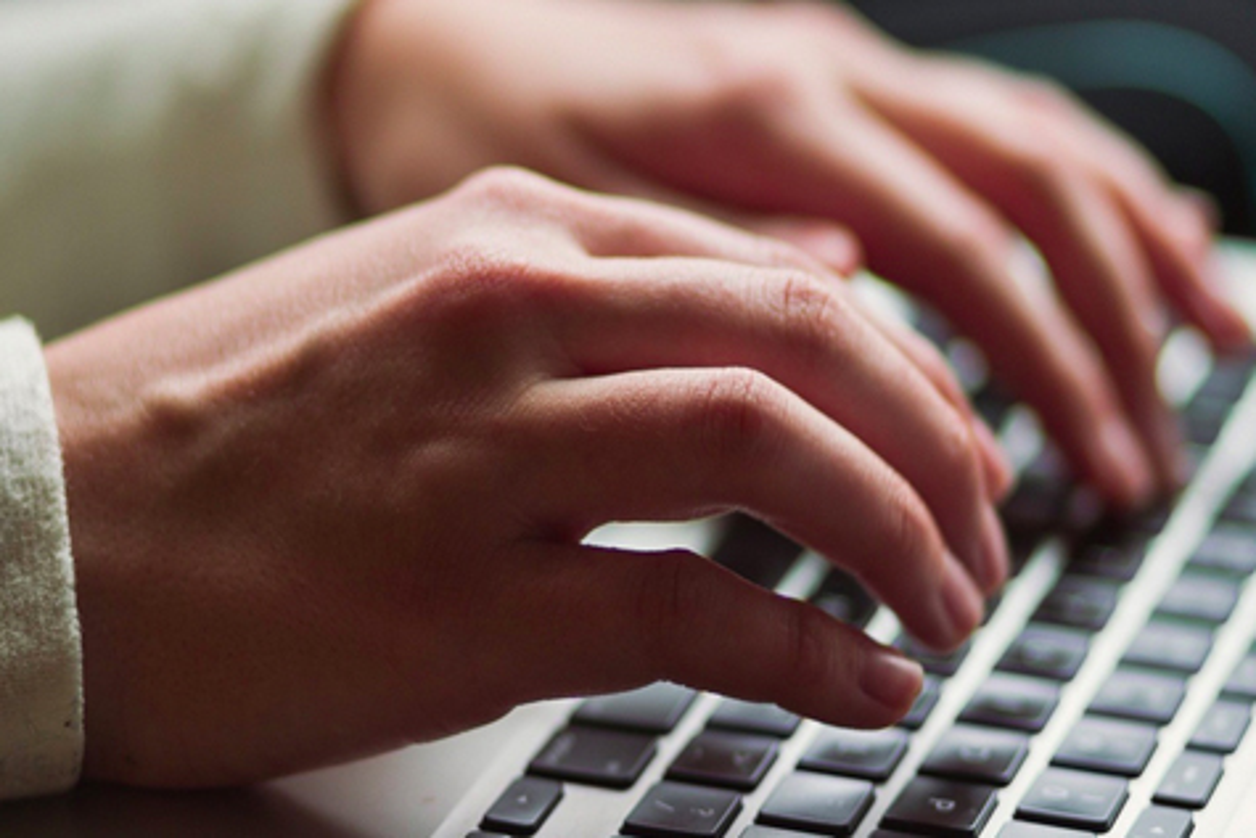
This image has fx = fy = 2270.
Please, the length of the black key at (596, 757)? 1.6 cm
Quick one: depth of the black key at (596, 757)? 29.8 cm
